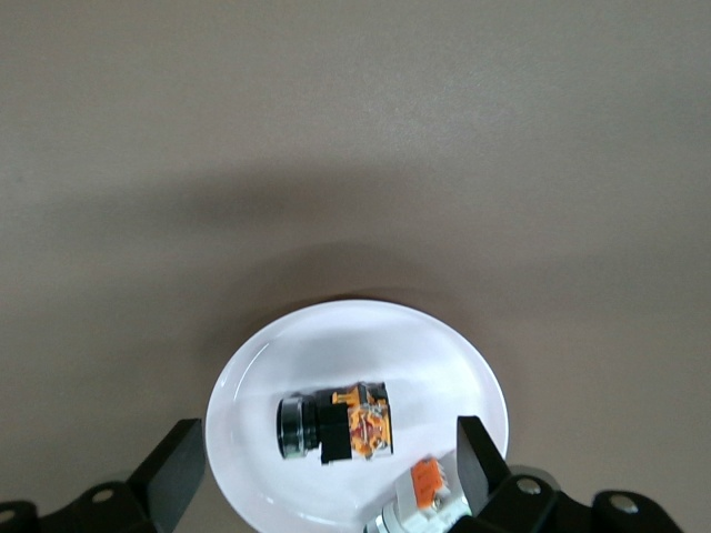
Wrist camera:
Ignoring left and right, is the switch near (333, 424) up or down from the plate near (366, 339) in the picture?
down
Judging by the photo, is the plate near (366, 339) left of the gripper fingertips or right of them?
right
